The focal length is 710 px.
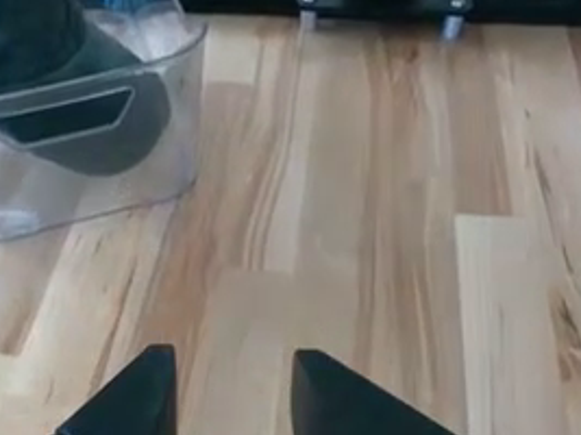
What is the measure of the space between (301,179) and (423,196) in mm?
74

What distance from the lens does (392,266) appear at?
0.40 meters

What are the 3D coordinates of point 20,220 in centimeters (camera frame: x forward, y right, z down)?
(39.8, -15.9, 0.2)

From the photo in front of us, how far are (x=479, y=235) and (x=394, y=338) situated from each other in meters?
0.09

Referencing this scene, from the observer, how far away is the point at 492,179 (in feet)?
1.49

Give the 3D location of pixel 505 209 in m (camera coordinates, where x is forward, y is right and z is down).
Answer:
(0.435, 0.123, -0.004)

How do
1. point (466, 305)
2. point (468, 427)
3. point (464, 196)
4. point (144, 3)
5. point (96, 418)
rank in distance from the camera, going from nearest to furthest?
point (96, 418) < point (468, 427) < point (466, 305) < point (464, 196) < point (144, 3)

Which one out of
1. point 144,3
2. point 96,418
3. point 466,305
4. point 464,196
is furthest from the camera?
point 144,3

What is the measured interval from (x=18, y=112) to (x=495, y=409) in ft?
0.89

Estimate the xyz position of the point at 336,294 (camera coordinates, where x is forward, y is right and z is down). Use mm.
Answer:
(387, 23, 42)

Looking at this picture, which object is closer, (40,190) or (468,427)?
(468,427)

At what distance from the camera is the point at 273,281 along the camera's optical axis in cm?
39.1

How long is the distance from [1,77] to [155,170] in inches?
3.99

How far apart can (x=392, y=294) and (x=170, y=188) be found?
0.14 meters

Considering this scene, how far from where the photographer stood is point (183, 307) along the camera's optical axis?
0.38 meters

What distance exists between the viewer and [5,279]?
1.261 ft

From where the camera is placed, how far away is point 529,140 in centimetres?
47.7

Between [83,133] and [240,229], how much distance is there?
108 mm

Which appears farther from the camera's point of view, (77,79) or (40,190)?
(40,190)

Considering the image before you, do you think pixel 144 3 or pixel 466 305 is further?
pixel 144 3

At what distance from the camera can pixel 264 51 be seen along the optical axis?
54.3cm

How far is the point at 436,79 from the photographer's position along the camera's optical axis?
52.1cm

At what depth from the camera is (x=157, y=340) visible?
0.36 meters
